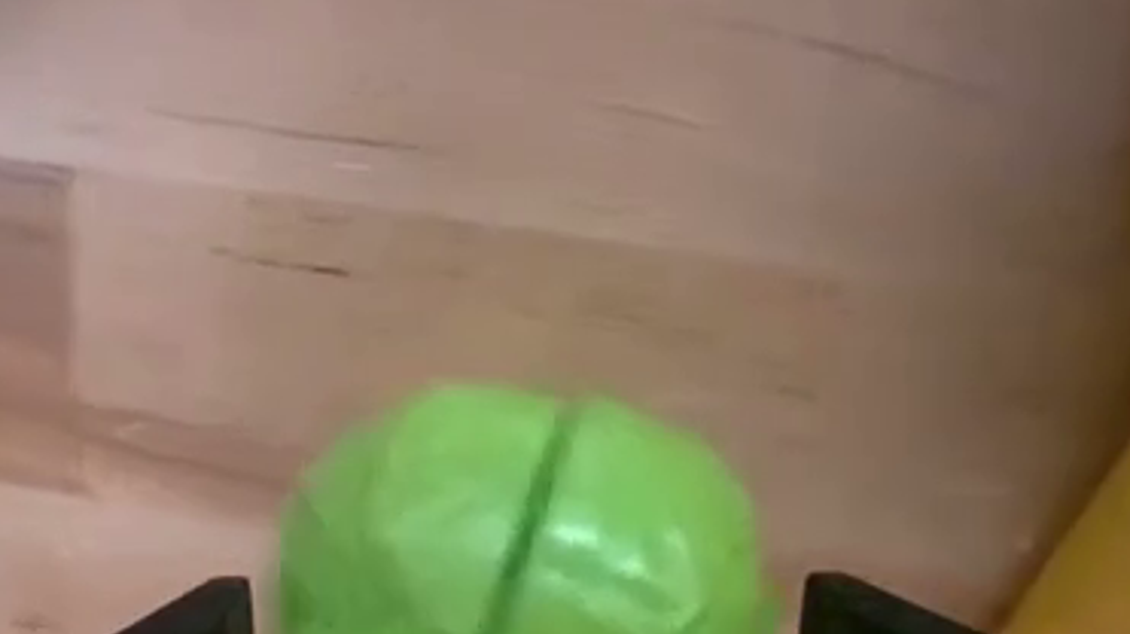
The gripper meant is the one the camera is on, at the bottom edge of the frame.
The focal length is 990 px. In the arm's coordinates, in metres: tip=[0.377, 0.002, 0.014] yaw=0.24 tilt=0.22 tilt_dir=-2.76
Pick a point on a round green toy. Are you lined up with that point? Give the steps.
Round green toy: at (516, 614)
Where the gripper would land: (543, 615)
Error right in the picture: about 0.000 m
Error up in the picture: about 0.012 m
Picture right, in the arm's axes = (cos(yaw), sin(yaw)) = (cos(0.24), sin(0.24)) = (0.971, 0.238)
Picture up, in the arm's axes = (-sin(yaw), cos(yaw)) = (-0.238, 0.971)
Move = error right * picture right + error up * picture up = 0.000 * (0.971, 0.238) + 0.012 * (-0.238, 0.971) = (-0.003, 0.012) m
New position = tip + move = (0.377, 0.002) + (-0.003, 0.012) = (0.374, 0.014) m
Distance to move = sqrt((-0.003)^2 + 0.012^2) = 0.012 m
Lined up (within 0.02 m)? 0.012 < 0.02, so yes
